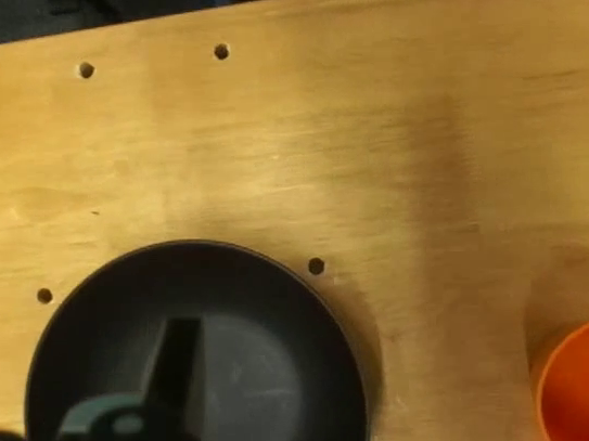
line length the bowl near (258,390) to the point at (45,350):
12.0cm
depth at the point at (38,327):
46.6cm
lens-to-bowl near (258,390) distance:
44.3cm
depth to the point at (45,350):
39.6cm
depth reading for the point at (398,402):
43.4cm
